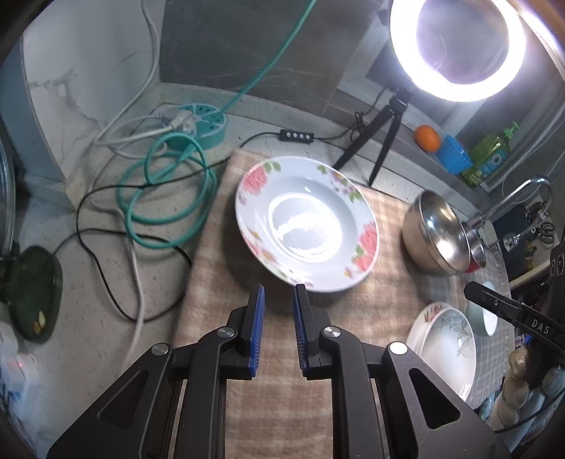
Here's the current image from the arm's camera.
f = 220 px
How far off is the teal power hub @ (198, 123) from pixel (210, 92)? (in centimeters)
10.6 centimeters
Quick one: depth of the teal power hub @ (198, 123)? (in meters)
0.309 meters
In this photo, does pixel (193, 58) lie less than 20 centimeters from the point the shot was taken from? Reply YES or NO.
NO
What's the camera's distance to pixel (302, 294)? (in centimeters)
10.8 centimeters
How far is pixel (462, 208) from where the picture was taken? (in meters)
0.522 meters
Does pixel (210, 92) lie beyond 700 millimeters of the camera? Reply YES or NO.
NO
